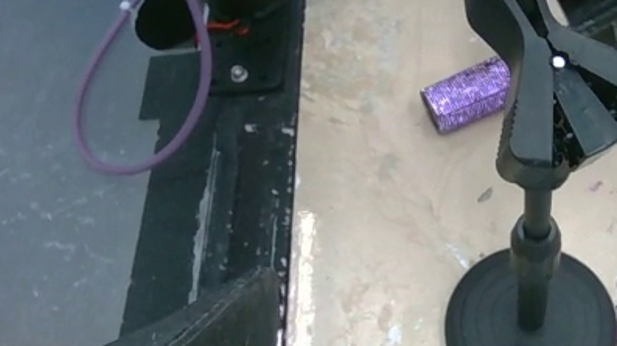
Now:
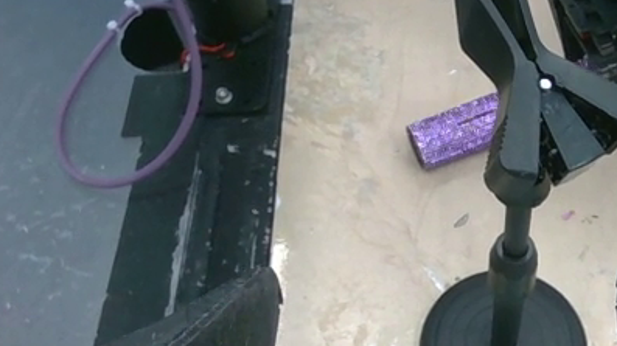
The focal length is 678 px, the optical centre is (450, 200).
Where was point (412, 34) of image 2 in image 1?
[430, 2]
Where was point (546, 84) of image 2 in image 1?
[559, 62]
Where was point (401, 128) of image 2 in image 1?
[418, 95]
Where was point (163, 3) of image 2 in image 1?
out of view
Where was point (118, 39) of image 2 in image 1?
[132, 19]
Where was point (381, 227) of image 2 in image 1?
[403, 204]
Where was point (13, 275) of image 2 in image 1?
[39, 263]
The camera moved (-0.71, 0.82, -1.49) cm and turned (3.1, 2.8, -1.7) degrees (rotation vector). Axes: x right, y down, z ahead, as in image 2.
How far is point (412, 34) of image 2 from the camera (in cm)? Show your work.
In image 1: (430, 2)
Lens distortion: small
With the camera's turn undone = (430, 2) rotated by (-3.1, -2.8, 1.7) degrees = (403, 40)
Disparity in x = 403 - 412 = -9 px, too small to triangulate
Depth by eye ~ 60.5 cm
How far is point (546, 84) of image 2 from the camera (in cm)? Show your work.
In image 1: (559, 62)
Lens distortion: small
With the camera's turn undone = (559, 62) rotated by (-3.1, -2.8, 1.7) degrees = (528, 103)
Disparity in y = 103 - 84 = 19 px
Pixels from centre = 103 - 200 = -97 px
Depth = (focal length * move down - pixels from centre * move ahead) / disparity = (678 * 0.82 - (-97) * (-1.49)) / 19 = (555.96 - 144.53) / 19 = 411.43 / 19 = 21.7 cm
